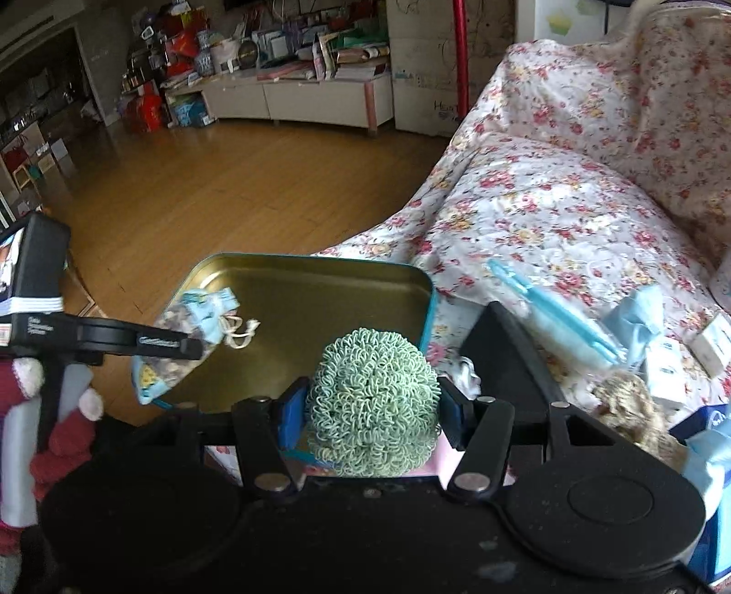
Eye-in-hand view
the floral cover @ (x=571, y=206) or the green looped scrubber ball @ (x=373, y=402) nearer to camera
The green looped scrubber ball.

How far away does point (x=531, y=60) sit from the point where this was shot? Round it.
53 cm.

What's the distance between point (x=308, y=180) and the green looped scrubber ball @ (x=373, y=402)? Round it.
140 cm.

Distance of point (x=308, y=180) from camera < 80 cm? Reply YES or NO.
NO.

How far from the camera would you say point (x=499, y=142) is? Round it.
61 cm.

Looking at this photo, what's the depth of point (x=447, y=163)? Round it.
68 cm.

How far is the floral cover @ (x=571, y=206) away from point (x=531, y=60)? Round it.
38 cm.

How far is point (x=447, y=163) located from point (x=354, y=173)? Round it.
78 cm.

